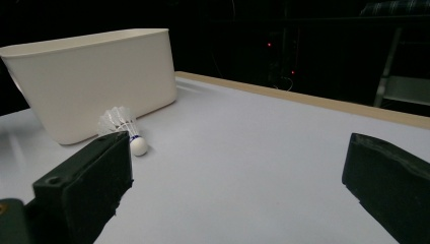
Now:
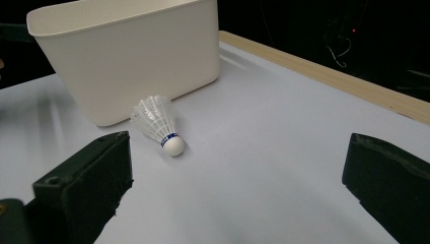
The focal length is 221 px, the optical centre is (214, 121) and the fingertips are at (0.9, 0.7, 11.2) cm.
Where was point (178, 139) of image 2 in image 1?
[141, 140]
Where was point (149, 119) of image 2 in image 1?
[114, 125]
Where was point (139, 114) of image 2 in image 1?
[105, 122]
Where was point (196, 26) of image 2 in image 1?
[152, 54]
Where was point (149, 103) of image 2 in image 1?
[114, 112]
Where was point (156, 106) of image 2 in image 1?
[121, 114]
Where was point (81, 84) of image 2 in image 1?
[48, 100]
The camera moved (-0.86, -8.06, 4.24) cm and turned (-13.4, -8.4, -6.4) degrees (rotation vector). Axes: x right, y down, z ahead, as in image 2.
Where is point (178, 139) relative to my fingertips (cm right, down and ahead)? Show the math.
Same point in image 1: (141, 140)
Lens distortion: small
With the camera's turn undone = (141, 140) rotated by (13.4, 8.4, 6.4) degrees = (176, 82)
Shift in y = 82 - 139 = -57 px
Pixels from centre = 82 - 121 = -39 px
Depth = (focal length * move down - pixels from centre * move ahead) / shift = (221 * (-8.06) - (-39) * 4.24) / (-57) = (-1781.26 - (-165.36)) / (-57) = -1615.9 / (-57) = 28.3 cm
Right of the camera = (x - centre x) * depth / focal length = (178 - 214) * 28.3 / 221 = -4.6 cm
Down from the camera = (y - centre y) * depth / focal length = (139 - 121) * 28.3 / 221 = 2.3 cm
Offset = (right, down, depth) - fingertips = (-4.6, 2.3, 28.3) - (0.9, 0.7, 11.2) = (-5.5, 1.6, 17.1) cm
Between the fingers? no
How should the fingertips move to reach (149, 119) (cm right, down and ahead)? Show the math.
Same point in image 1: (114, 125)
Lens distortion: small
With the camera's turn undone = (114, 125) rotated by (13.4, 8.4, 6.4) degrees = (152, 64)
Shift in y = 64 - 119 = -55 px
Pixels from centre = 64 - 121 = -57 px
Depth = (focal length * move down - pixels from centre * move ahead) / shift = (221 * (-8.06) - (-57) * 4.24) / (-55) = (-1781.26 - (-241.68)) / (-55) = -1539.58 / (-55) = 28.0 cm
Right of the camera = (x - centre x) * depth / focal length = (149 - 214) * 28.0 / 221 = -8.2 cm
Down from the camera = (y - centre y) * depth / focal length = (119 - 121) * 28.0 / 221 = -0.3 cm
Offset = (right, down, depth) - fingertips = (-8.2, -0.3, 28.0) - (0.9, 0.7, 11.2) = (-9.1, -1.0, 16.8) cm
Between the fingers? no
